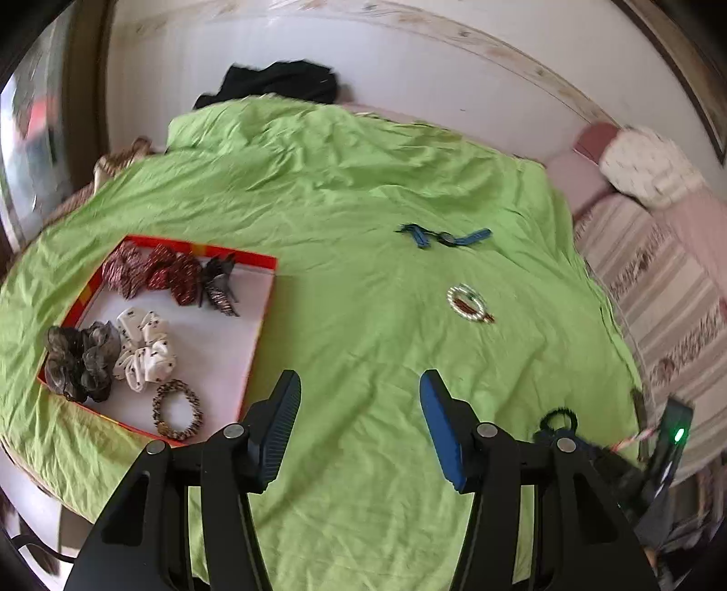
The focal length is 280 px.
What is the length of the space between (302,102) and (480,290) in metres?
0.623

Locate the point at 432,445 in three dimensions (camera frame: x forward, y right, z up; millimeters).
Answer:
(263, 75, -150)

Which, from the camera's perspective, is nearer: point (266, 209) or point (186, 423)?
point (186, 423)

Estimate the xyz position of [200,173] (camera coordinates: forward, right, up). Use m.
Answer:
(0.471, -0.339, 0.274)

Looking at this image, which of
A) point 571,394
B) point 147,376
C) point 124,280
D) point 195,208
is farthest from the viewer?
point 195,208

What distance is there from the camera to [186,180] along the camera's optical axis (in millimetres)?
461

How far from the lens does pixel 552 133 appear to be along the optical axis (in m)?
0.711

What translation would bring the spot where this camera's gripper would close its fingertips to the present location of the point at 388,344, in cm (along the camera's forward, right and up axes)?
(21.8, 3.4, -1.6)

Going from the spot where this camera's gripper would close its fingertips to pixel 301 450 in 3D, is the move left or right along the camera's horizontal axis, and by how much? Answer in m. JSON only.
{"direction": "left", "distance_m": 0.055}

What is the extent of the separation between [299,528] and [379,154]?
665 mm

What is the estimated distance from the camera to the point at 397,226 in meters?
0.543

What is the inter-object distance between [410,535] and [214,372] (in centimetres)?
25.6

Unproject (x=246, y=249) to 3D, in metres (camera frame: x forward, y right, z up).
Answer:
(0.409, -0.181, 0.086)

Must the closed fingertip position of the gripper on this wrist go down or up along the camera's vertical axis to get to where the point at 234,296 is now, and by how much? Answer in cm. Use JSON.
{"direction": "up", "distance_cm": 4.5}

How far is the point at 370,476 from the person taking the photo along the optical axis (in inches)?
8.97

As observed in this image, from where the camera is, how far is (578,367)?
0.388 metres

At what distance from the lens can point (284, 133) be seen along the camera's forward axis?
0.544 metres

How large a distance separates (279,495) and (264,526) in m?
0.035

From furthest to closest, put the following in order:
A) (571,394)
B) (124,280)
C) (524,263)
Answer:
1. (524,263)
2. (571,394)
3. (124,280)

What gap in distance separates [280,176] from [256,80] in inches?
13.65

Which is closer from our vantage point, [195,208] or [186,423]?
[186,423]

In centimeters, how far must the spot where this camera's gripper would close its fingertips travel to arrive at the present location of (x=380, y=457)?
16.2

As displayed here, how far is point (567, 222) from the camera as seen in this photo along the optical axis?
0.638m

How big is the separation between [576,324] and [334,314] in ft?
1.651

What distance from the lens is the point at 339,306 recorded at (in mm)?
373

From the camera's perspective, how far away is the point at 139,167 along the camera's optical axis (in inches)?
17.58

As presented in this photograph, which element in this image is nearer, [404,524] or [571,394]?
[404,524]
